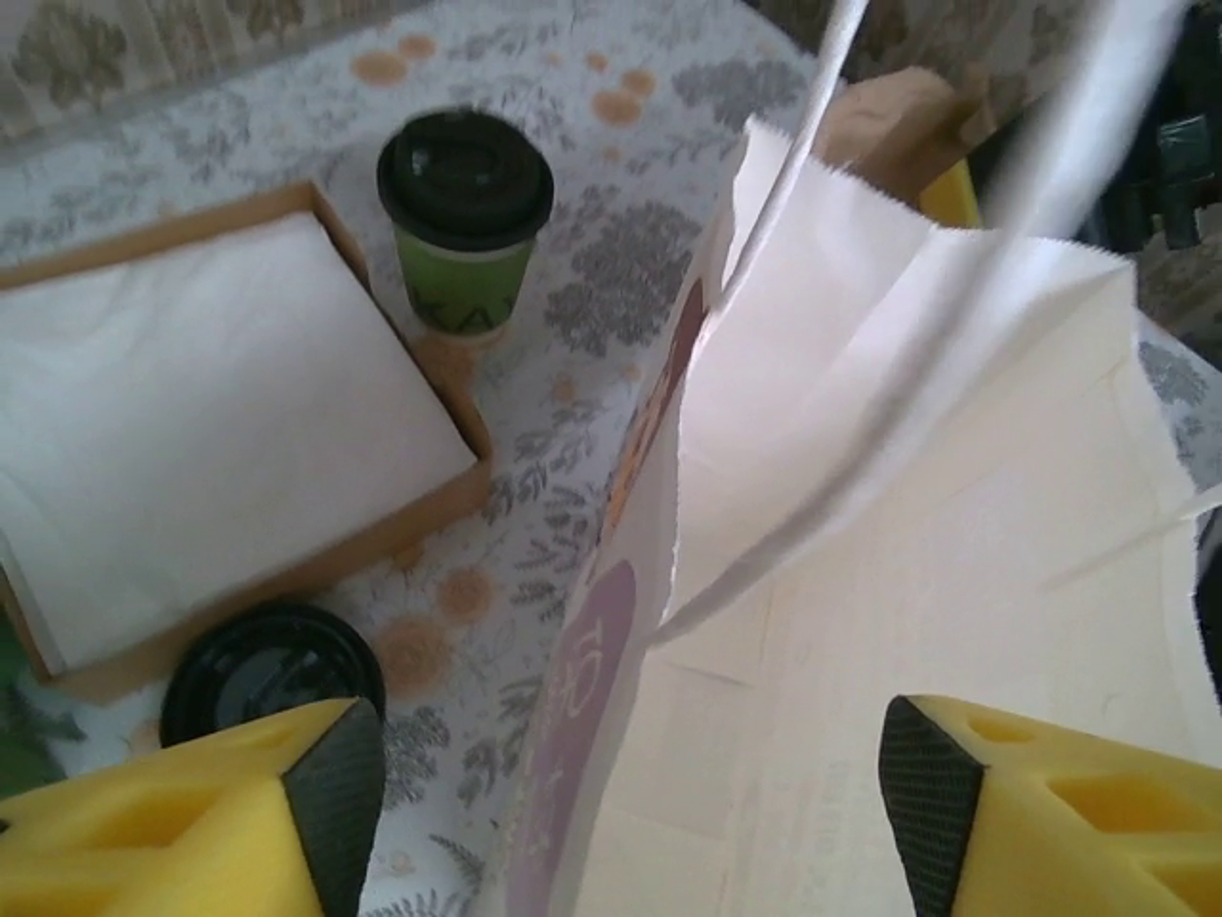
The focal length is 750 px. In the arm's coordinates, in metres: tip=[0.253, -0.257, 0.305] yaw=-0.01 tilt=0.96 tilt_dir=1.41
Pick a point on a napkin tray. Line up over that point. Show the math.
Napkin tray: pixel (193, 409)
Spot straight below the gripper: (502, 823)
Offset right in the picture: about -0.165 m
Offset up in the picture: about 0.181 m
Picture right, in the arm's axes = (cos(yaw), sin(yaw)) = (cos(-0.01), sin(-0.01)) = (1.000, -0.010)
Picture up, in the arm's axes = (-sin(yaw), cos(yaw)) = (0.010, 1.000)
Move = offset right * picture right + offset up * picture up = -0.165 * (1.000, -0.010) + 0.181 * (0.010, 1.000) = (-0.163, 0.183) m
Goal = tip + move = (0.253, -0.257) + (-0.163, 0.183) = (0.090, -0.074) m
Length of the move = sqrt((-0.163)^2 + 0.183^2) = 0.245 m
Lined up before moving (within 0.02 m)? 0.245 >= 0.02, so no
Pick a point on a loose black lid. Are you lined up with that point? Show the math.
Loose black lid: pixel (270, 673)
Spot straight below the gripper: (502, 823)
Offset right in the picture: about -0.110 m
Offset up in the picture: about 0.061 m
Picture right, in the arm's axes = (cos(yaw), sin(yaw)) = (cos(-0.01), sin(-0.01)) = (1.000, -0.010)
Picture up, in the arm's axes = (-sin(yaw), cos(yaw)) = (0.010, 1.000)
Move = offset right * picture right + offset up * picture up = -0.110 * (1.000, -0.010) + 0.061 * (0.010, 1.000) = (-0.109, 0.062) m
Goal = tip + move = (0.253, -0.257) + (-0.109, 0.062) = (0.144, -0.195) m
Length of the move = sqrt((-0.109)^2 + 0.062^2) = 0.125 m
Lined up (within 0.02 m)? 0.125 >= 0.02, so no
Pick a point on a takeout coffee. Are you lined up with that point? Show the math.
Takeout coffee: pixel (463, 218)
Spot straight below the gripper: (502, 823)
Offset right in the picture: about -0.042 m
Offset up in the picture: about 0.257 m
Picture right, in the arm's axes = (cos(yaw), sin(yaw)) = (cos(-0.01), sin(-0.01)) = (1.000, -0.010)
Picture up, in the arm's axes = (-sin(yaw), cos(yaw)) = (0.010, 1.000)
Move = offset right * picture right + offset up * picture up = -0.042 * (1.000, -0.010) + 0.257 * (0.010, 1.000) = (-0.039, 0.257) m
Goal = tip + move = (0.253, -0.257) + (-0.039, 0.257) = (0.214, 0.000) m
Length of the move = sqrt((-0.039)^2 + 0.257^2) = 0.260 m
Lined up (within 0.02 m)? 0.260 >= 0.02, so no
